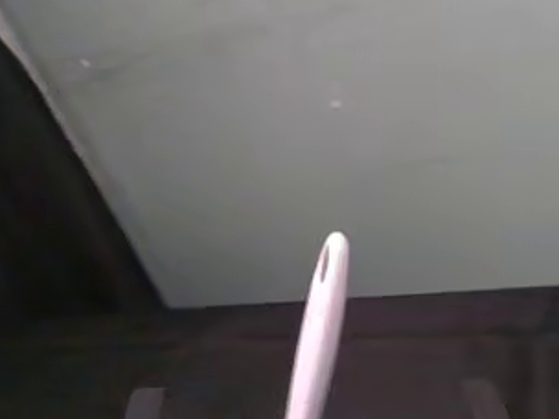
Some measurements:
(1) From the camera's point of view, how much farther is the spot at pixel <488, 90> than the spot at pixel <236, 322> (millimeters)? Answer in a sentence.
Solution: Relative to the camera, the spot at pixel <488, 90> is deeper than the spot at pixel <236, 322> by 172 millimeters.
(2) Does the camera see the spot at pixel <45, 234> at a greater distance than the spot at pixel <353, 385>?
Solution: yes
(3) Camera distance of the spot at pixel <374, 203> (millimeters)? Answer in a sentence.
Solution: Looking through the camera, the spot at pixel <374, 203> is about 872 millimeters away.
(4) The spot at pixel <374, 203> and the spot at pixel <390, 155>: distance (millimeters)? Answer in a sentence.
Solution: The 3D distance between the spot at pixel <374, 203> and the spot at pixel <390, 155> comes to 74 millimeters.
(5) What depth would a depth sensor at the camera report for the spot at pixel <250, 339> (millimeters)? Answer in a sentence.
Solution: The spot at pixel <250, 339> is at a depth of 533 millimeters.
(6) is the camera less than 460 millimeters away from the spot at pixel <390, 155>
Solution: no
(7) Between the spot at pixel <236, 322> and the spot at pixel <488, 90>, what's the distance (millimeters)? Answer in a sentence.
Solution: distance from the spot at pixel <236, 322> to the spot at pixel <488, 90> is roughly 362 millimeters
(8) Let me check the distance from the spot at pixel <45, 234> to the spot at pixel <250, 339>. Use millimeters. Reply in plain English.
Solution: Straight-line distance, the spot at pixel <45, 234> to the spot at pixel <250, 339>: 595 millimeters.
